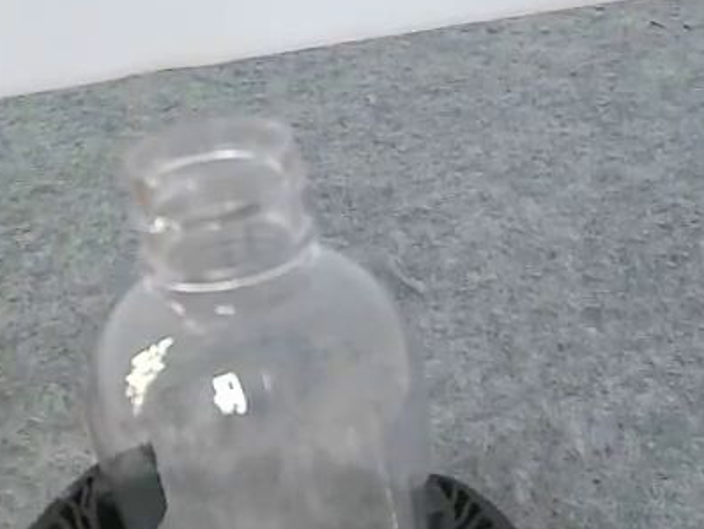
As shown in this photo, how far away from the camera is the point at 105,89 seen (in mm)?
476

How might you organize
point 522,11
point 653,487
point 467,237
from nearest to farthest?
point 653,487, point 467,237, point 522,11

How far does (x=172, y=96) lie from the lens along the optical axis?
47.3 centimetres

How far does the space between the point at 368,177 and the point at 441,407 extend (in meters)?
0.152

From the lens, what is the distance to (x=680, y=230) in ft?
1.287

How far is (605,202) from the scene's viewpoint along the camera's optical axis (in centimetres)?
40.8

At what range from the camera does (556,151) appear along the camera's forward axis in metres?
0.440

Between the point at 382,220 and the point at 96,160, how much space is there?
0.515 feet

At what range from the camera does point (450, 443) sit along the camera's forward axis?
11.56 inches

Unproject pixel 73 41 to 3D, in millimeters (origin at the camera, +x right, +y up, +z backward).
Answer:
(-162, 129, -467)

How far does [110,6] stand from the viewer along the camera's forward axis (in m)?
0.463

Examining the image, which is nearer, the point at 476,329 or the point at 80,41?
the point at 476,329

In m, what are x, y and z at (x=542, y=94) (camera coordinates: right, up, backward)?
(0.111, 0.099, -0.483)

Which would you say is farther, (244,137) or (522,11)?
(522,11)

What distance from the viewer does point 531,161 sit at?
0.432 m

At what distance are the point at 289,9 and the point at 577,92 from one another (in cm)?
18.1

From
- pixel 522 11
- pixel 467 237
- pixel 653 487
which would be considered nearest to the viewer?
pixel 653 487

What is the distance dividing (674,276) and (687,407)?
0.251ft

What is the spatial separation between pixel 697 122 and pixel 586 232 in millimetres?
129

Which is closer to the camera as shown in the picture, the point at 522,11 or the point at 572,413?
the point at 572,413

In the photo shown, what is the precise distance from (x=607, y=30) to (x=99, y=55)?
12.81 inches

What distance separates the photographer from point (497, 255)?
0.374 meters

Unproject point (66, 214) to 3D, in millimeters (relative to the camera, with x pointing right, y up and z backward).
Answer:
(-140, 24, -387)
